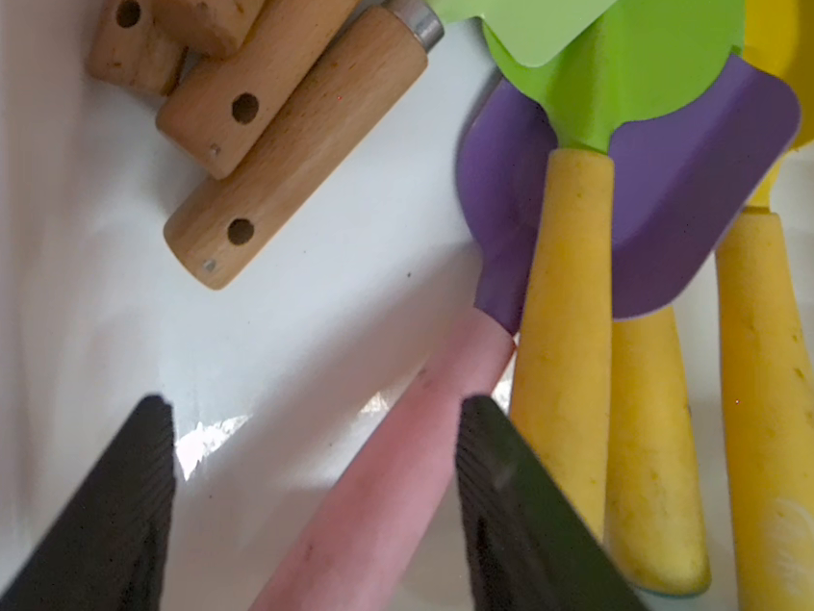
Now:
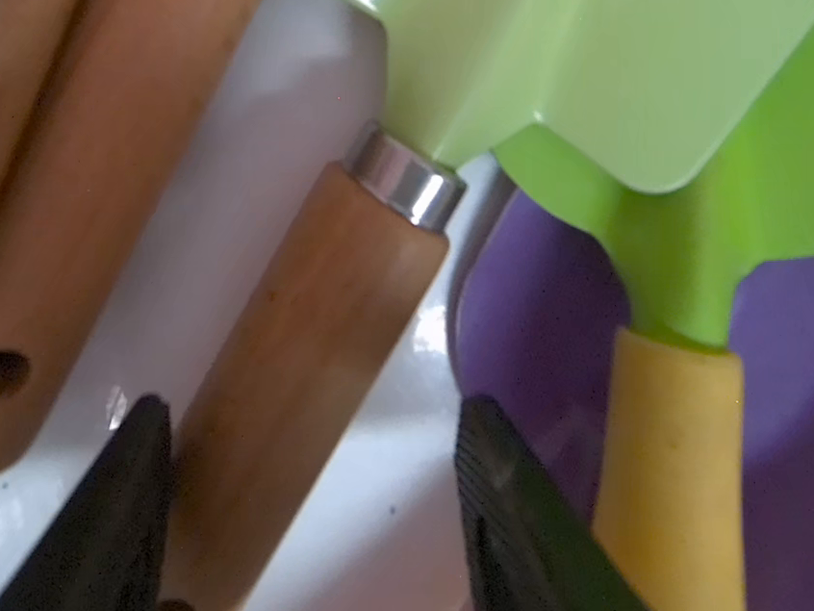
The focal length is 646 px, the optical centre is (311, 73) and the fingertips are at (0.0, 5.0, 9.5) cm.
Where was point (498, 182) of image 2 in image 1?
[495, 69]
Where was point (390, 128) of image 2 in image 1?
out of view
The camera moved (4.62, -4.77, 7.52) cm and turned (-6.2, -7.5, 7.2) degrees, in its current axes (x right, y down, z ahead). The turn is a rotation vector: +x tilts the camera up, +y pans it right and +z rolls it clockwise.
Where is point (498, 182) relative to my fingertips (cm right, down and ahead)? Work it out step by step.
Match in image 1: (495, 69)
Lens distortion: small
With the camera's turn undone = (495, 69) rotated by (6.2, 7.5, -7.2) degrees = (586, -33)
Parallax in y = -33 - 182 = -215 px
Pixels from centre = -33 - 73 = -106 px
Depth = (focal length * move down - pixels from centre * move ahead) / parallax = (646 * (-4.77) - (-106) * 7.52) / (-215) = (-3081.42 - (-797.12)) / (-215) = -2284.3 / (-215) = 10.6 cm
Right of the camera = (x - centre x) * depth / focal length = (498 - 311) * 10.6 / 646 = 3.1 cm
Down from the camera = (y - centre y) * depth / focal length = (182 - 73) * 10.6 / 646 = 1.8 cm
Offset = (right, down, depth) - fingertips = (3.1, 1.8, 10.6) - (0.0, 5.0, 9.5) = (3.1, -3.2, 1.1) cm
Between the fingers? no
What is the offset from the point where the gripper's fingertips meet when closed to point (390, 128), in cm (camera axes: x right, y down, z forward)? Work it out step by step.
Match in image 1: out of view, so can't triangulate
Estimated depth ~ 9.2 cm
Right of the camera = (x - centre x) * depth / focal length = (390 - 311) * 9.2 / 646 = 1.1 cm
Down from the camera = (y - centre y) * depth / focal length = (128 - 73) * 9.2 / 646 = 0.8 cm
Offset = (right, down, depth) - fingertips = (1.1, 0.8, 9.2) - (0.0, 5.0, 9.5) = (1.1, -4.2, -0.3) cm
Between the fingers? no
